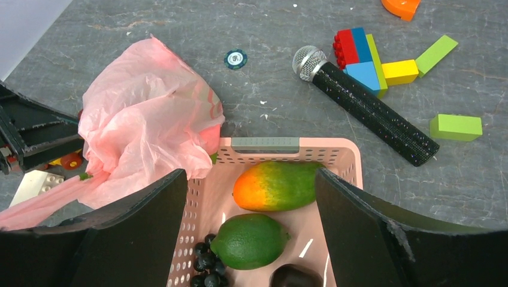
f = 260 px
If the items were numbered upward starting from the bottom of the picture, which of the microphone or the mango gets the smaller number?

the mango

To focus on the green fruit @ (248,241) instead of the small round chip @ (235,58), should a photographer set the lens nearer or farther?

nearer

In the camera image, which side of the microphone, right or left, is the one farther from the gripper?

right

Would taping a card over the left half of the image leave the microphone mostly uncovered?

yes

